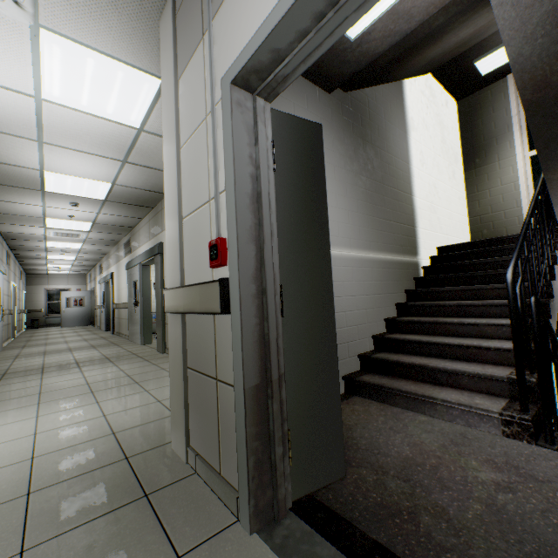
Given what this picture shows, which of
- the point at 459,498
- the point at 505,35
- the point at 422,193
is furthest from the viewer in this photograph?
the point at 422,193

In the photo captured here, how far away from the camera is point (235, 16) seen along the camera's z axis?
54.1 inches

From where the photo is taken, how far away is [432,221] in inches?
188

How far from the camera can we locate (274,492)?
1.31 m

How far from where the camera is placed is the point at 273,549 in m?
1.15

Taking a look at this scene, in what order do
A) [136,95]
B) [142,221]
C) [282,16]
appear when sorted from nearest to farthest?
[282,16] < [136,95] < [142,221]

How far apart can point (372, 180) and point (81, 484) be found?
13.2ft

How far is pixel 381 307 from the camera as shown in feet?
11.6

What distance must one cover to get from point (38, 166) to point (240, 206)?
16.0ft

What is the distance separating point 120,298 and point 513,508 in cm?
1069

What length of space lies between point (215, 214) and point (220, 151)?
13.4 inches

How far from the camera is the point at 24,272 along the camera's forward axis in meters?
15.8

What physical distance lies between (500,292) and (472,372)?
1380mm

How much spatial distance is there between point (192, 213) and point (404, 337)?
253 centimetres

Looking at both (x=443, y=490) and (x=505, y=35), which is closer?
(x=443, y=490)

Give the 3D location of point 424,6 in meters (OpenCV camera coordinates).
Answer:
(1.19, -2.24, 2.29)

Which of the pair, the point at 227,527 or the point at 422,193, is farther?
the point at 422,193

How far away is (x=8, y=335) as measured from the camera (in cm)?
952

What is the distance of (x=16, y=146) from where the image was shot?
3801 mm

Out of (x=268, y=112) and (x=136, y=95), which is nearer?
(x=268, y=112)

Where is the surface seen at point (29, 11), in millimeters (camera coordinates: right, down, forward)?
(-1855, -1985, 2072)

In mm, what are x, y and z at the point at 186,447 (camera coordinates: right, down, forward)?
(-601, 1092, 1807)

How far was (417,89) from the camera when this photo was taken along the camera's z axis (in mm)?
4852
